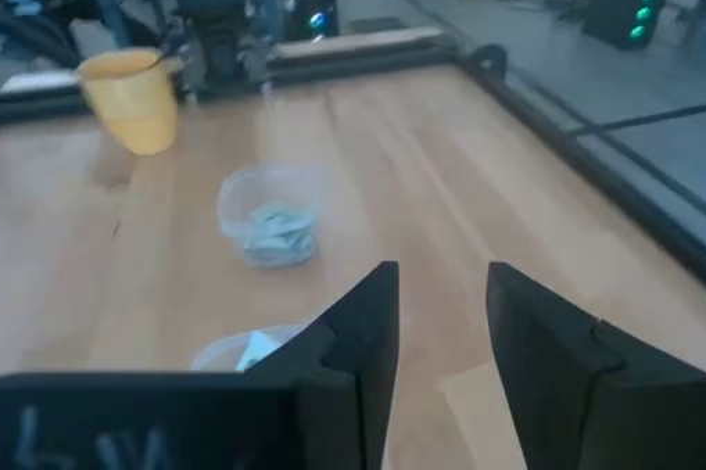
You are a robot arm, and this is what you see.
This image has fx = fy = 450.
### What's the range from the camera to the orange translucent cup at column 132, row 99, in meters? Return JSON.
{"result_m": 0.489}

